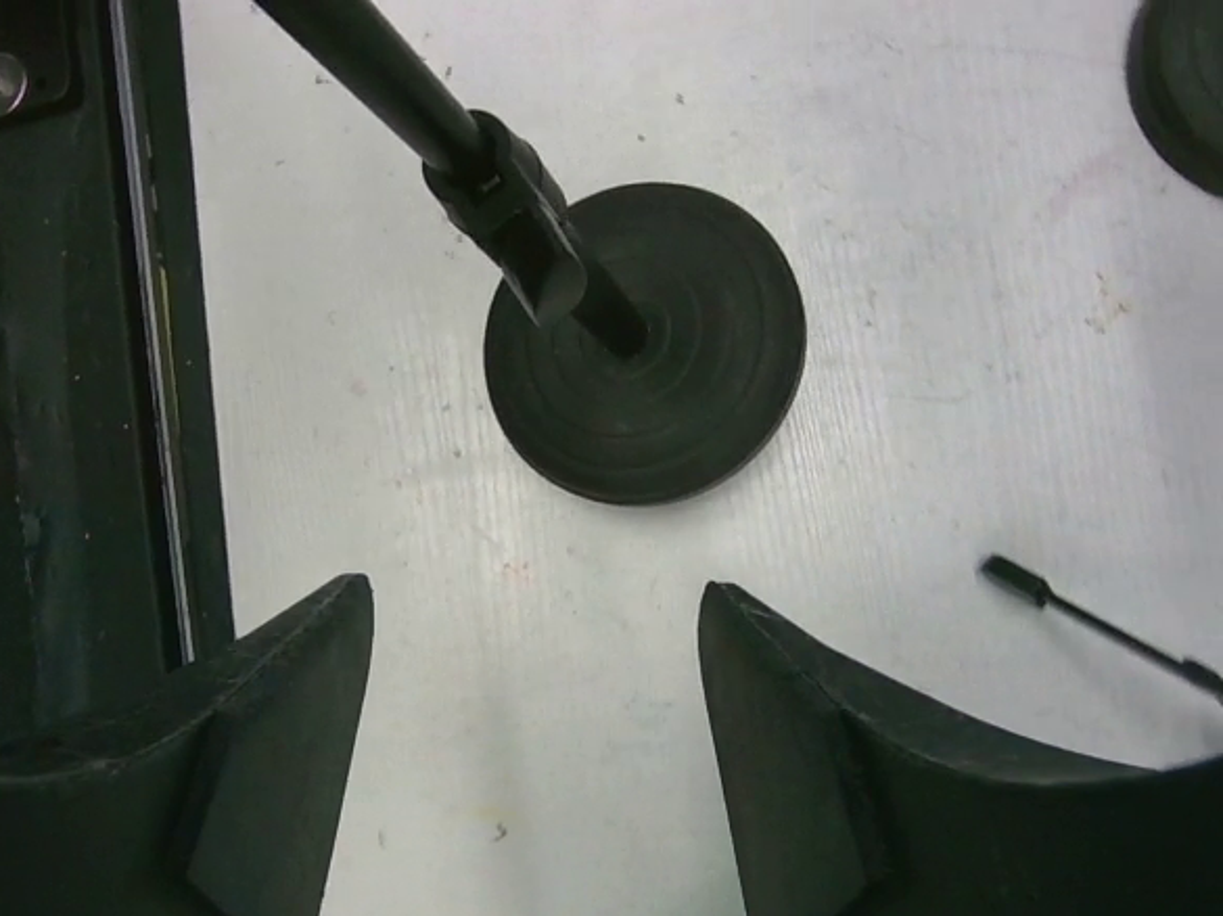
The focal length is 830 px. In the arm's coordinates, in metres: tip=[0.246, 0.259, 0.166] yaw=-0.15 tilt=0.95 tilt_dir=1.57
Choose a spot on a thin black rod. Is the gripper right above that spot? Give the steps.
Thin black rod: at (1100, 617)
Where the gripper would land: (627, 576)
Gap right in the image ≈ 0.165 m
Gap up in the image ≈ -0.013 m
Image right, in the arm's axes = (cos(yaw), sin(yaw)) = (cos(-0.15), sin(-0.15)) = (0.989, -0.149)
Image up, in the arm's axes = (-sin(yaw), cos(yaw)) = (0.149, 0.989)
Move = gap right * image right + gap up * image up = 0.165 * (0.989, -0.149) + (-0.013) * (0.149, 0.989) = (0.161, -0.037) m
Target = tip + move = (0.246, 0.259) + (0.161, -0.037) = (0.407, 0.222) m
Length of the move = sqrt(0.161^2 + (-0.037)^2) = 0.165 m
Lined up (within 0.02 m)? 0.165 >= 0.02, so no
